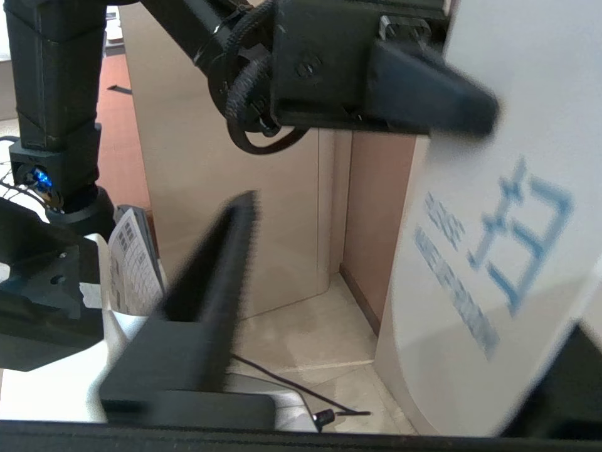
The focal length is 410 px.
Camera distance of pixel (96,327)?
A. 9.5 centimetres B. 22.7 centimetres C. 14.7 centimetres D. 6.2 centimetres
B. 22.7 centimetres
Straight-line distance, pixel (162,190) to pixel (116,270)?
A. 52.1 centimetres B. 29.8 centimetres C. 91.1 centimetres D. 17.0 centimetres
A. 52.1 centimetres
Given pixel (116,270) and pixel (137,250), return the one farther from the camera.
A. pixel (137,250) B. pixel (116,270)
A. pixel (137,250)
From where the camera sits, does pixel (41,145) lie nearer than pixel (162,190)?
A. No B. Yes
B. Yes
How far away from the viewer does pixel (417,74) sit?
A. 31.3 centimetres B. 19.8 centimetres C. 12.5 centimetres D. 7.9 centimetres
C. 12.5 centimetres
